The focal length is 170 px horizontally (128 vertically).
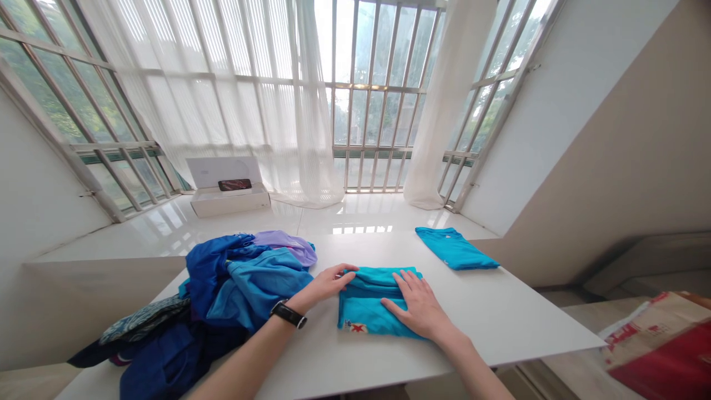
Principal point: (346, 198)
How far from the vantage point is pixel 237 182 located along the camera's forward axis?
1.07 metres

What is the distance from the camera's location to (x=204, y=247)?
352mm

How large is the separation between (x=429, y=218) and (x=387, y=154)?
0.71 metres

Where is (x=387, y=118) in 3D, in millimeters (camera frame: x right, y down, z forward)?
(260, -671, 1086)

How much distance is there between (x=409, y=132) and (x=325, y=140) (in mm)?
557

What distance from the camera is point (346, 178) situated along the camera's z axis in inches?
48.55

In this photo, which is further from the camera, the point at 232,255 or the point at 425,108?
the point at 425,108

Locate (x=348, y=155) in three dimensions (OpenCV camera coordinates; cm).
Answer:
(1.2, -38.7, 114.7)

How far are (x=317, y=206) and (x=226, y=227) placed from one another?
1013 millimetres

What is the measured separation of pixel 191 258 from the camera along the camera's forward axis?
328 mm

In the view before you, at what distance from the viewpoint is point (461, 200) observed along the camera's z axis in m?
0.99

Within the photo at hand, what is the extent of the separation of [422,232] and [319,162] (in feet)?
2.62

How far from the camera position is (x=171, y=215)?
117.8 centimetres

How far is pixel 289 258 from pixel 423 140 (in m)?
1.08

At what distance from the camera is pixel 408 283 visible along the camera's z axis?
15.92 inches

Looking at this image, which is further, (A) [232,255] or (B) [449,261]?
(B) [449,261]

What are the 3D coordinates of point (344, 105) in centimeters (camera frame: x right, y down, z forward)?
(-1.1, -70.8, 98.5)

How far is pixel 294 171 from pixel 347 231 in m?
0.84

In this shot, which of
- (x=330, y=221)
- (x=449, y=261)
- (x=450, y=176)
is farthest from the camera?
(x=330, y=221)

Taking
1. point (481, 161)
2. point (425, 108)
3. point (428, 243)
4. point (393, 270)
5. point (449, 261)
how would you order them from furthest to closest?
point (425, 108), point (481, 161), point (428, 243), point (449, 261), point (393, 270)

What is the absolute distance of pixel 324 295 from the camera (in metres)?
0.34

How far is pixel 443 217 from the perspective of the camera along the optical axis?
3.628 ft

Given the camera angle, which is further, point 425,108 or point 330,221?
point 330,221
